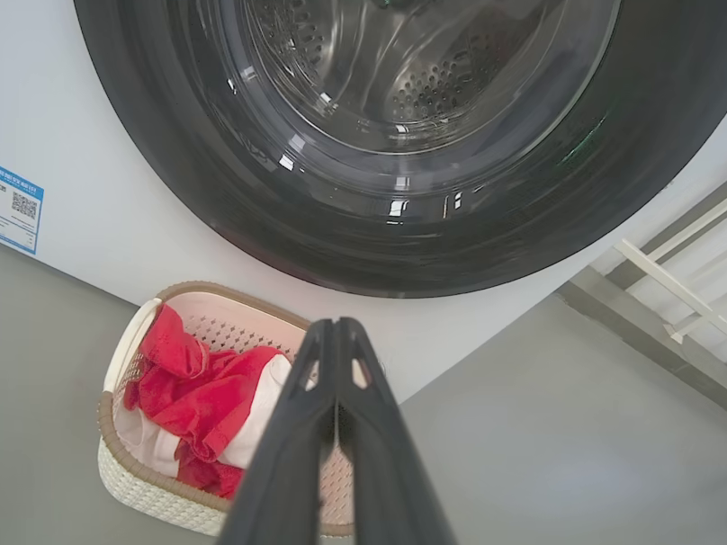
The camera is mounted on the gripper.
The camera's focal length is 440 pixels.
Please tell me whether the spot at pixel [641, 292] or the spot at pixel [132, 482] is farther from the camera.
Answer: the spot at pixel [641, 292]
Along the camera's depth axis, how much farther is the spot at pixel [648, 344] than the spot at pixel [666, 522]?
Answer: 65.3 cm
depth from camera for the spot at pixel [690, 88]
Answer: 32.6 cm
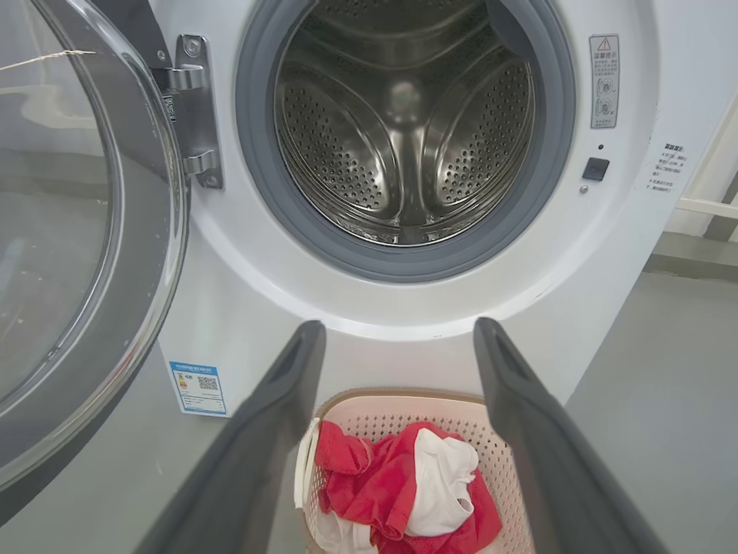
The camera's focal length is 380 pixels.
Please tell me whether the spot at pixel [405, 408] or the spot at pixel [29, 255] is farther from the camera.
Answer: the spot at pixel [405, 408]
Along the camera's depth axis, how much farther is the spot at pixel [111, 460] than the spot at pixel [196, 87]?
Answer: 20.2 cm
depth from camera for the spot at pixel [129, 47]
Answer: 21.4 cm
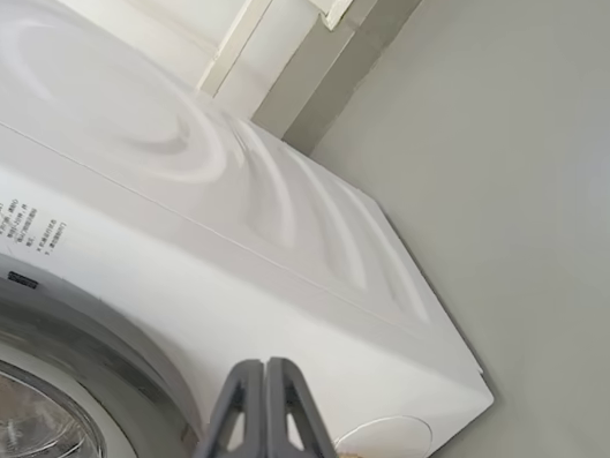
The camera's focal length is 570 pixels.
Please tell me whether the spot at pixel [353, 182] or the spot at pixel [546, 452] is farther from the camera.
Answer: the spot at pixel [353, 182]
Along the camera's depth axis, how much farther is the spot at pixel [159, 39] than the spot at pixel [391, 280]?
Answer: 60.1 cm
depth from camera for the spot at pixel [301, 243]
Answer: 61.7 cm
